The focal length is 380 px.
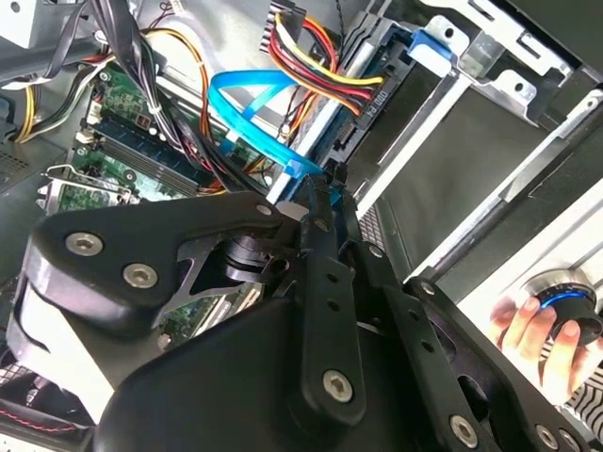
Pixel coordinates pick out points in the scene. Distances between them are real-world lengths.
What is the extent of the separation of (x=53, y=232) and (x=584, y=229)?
0.43m

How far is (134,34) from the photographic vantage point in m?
0.20

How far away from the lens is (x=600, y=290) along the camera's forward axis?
15.49 inches

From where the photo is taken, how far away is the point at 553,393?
381mm

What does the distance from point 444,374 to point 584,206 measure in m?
0.36

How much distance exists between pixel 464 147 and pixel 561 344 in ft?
0.79

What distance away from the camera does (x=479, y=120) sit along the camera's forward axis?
23.5 centimetres

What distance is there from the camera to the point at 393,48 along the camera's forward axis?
0.15m

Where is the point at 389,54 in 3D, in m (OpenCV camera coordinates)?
(0.037, -0.070, 0.152)

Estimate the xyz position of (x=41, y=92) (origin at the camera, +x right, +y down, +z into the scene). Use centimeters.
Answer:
(-21.1, -10.8, 30.3)

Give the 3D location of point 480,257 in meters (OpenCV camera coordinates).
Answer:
(0.082, 0.015, 0.168)

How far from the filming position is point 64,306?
6.5 cm

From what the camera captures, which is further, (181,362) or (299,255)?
(299,255)

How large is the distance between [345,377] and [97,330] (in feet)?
0.15

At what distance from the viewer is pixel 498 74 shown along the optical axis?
0.472ft

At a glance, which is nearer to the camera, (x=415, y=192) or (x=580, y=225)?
(x=415, y=192)

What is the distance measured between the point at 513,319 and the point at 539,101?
1.018ft

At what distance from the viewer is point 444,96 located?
152mm

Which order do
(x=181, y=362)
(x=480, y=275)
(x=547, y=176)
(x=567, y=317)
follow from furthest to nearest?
(x=567, y=317)
(x=480, y=275)
(x=547, y=176)
(x=181, y=362)

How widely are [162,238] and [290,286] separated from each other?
0.107 ft

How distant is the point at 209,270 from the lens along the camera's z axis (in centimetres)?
10.4

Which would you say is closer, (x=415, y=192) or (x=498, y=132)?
(x=498, y=132)

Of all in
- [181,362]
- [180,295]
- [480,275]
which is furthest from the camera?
[480,275]
